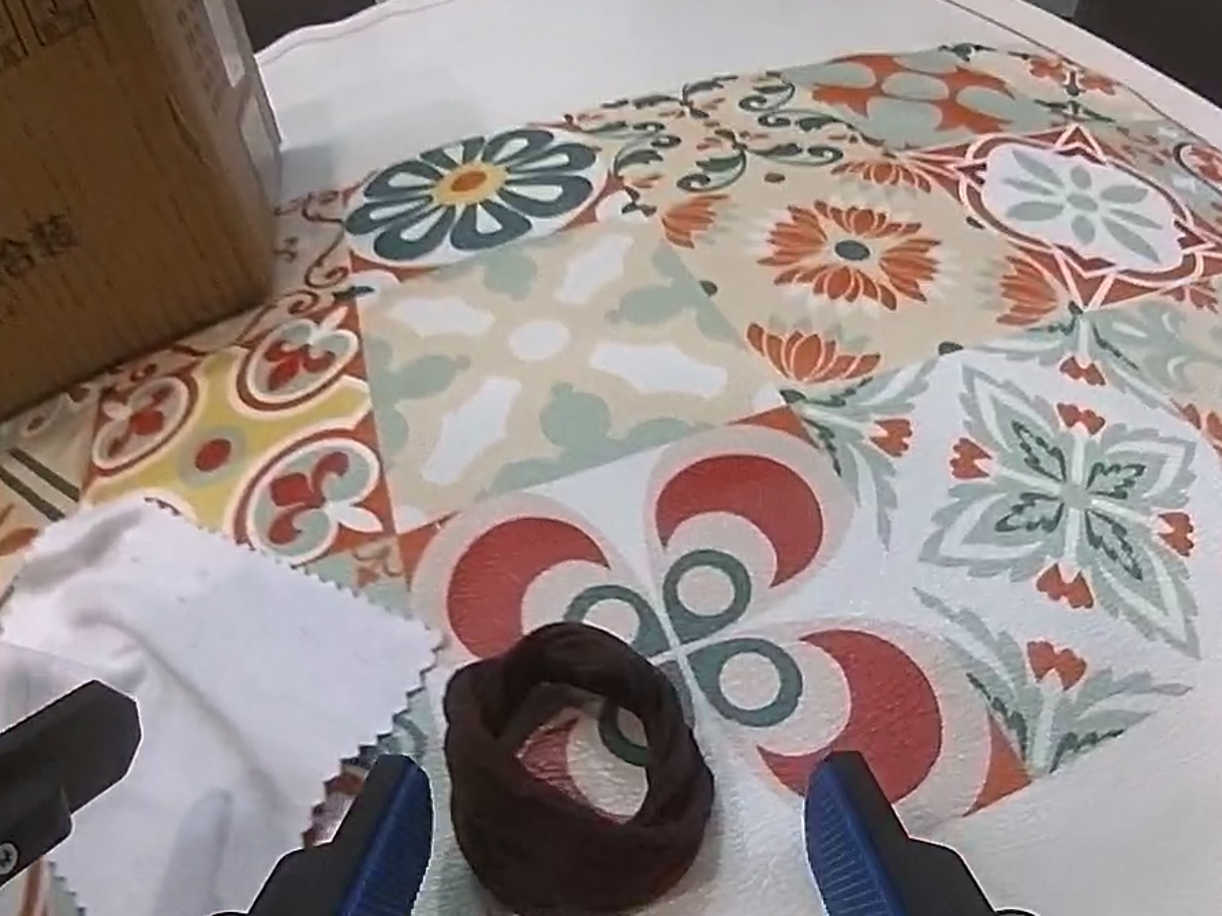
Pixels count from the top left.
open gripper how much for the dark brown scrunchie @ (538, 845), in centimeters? around 4.1 centimeters
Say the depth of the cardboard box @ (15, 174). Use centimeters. around 17.6 centimeters
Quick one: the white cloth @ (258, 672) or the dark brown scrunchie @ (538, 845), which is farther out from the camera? the white cloth
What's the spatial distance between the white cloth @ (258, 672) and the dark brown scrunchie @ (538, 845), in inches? around 2.8 inches
